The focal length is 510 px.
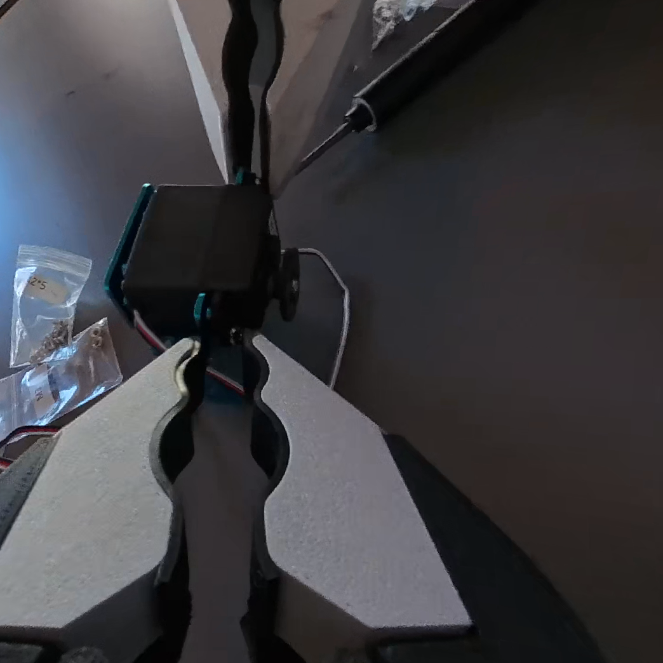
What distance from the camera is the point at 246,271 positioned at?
5.46 inches

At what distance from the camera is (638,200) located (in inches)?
7.61

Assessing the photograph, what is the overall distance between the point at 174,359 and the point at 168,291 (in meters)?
0.031

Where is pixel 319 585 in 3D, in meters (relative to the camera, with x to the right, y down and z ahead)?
(-0.002, 0.034, 0.066)

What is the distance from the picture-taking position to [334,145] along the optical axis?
0.241 metres

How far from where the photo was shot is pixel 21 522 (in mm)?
67

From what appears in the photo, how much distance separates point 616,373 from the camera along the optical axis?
165 mm

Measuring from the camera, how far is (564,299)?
0.180m

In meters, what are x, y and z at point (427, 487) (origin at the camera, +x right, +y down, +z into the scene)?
(0.015, 0.026, 0.087)

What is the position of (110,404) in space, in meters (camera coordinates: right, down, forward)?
(-0.045, 0.015, 0.096)

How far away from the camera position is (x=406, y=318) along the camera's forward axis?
0.618 feet

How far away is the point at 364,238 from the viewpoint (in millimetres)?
211

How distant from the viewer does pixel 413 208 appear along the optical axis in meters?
0.212
